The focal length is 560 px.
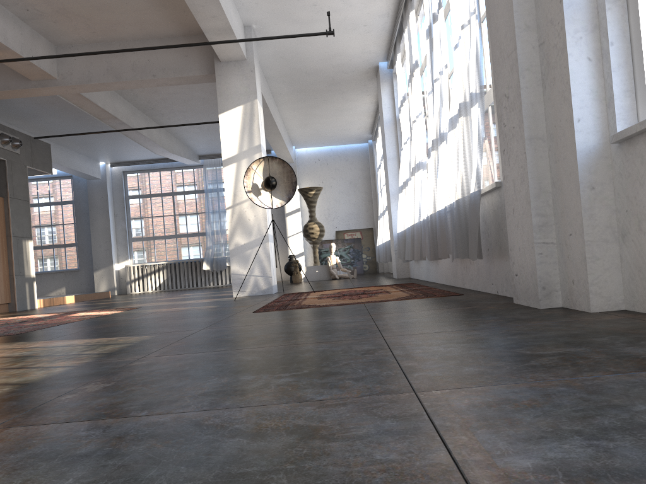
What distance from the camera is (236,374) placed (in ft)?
6.33

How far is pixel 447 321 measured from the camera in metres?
2.96

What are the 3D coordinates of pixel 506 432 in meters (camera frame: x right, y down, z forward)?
(0.31, 0.34, 1.07)

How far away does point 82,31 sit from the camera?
313 inches

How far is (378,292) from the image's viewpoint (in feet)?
20.4

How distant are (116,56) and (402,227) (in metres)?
5.18

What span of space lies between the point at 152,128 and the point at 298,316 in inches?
327

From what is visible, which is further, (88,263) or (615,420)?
(88,263)

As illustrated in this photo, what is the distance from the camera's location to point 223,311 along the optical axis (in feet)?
17.4

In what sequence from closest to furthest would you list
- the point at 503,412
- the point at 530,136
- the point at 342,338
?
the point at 503,412, the point at 342,338, the point at 530,136

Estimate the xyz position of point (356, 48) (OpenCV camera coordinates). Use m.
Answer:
(0.15, -3.48, 9.46)

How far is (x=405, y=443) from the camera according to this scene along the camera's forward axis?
3.45 ft

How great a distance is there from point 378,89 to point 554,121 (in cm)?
821

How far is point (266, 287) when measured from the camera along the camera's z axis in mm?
8168

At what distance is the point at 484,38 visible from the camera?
4.65 metres

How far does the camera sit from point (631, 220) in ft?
8.76

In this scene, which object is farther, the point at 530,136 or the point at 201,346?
the point at 530,136

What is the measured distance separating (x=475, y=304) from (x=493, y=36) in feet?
5.80

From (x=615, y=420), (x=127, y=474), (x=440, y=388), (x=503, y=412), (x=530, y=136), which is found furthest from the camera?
(x=530, y=136)

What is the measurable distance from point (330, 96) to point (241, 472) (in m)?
11.7

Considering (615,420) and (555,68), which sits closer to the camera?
(615,420)

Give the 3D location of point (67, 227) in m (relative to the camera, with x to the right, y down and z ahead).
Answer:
(-8.49, -0.80, 17.00)

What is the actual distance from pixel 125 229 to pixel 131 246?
1.84 feet
